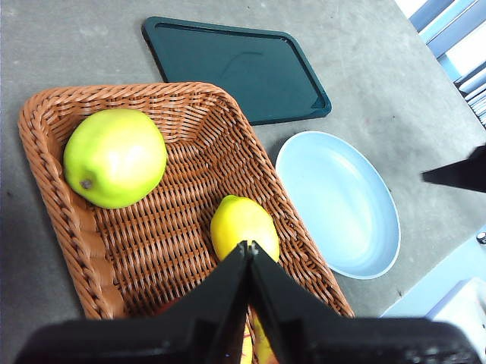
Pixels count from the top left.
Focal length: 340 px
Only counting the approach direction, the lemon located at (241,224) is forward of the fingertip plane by sixteen centimetres.
